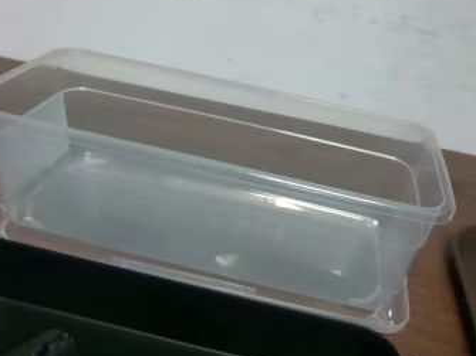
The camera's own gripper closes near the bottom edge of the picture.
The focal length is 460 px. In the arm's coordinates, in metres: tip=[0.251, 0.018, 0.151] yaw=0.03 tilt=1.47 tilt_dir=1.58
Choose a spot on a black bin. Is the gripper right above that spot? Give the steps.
Black bin: at (174, 345)
Where the gripper would land: below the picture
Offset right in the picture ≈ -0.031 m
Offset up in the picture ≈ 0.127 m
Picture right, in the arm's axes = (cos(yaw), sin(yaw)) = (cos(0.03), sin(0.03)) = (1.000, 0.030)
Picture up, in the arm's axes = (-sin(yaw), cos(yaw)) = (-0.030, 1.000)
Move = offset right × picture right + offset up × picture up = -0.031 × (1.000, 0.030) + 0.127 × (-0.030, 1.000) = (-0.035, 0.126) m
New position = tip + move = (0.251, 0.018) + (-0.035, 0.126) = (0.216, 0.144) m
Length of the move = √((-0.035)² + 0.126²) = 0.131 m
Lined up (within 0.02 m)? 0.131 ≥ 0.02, so no
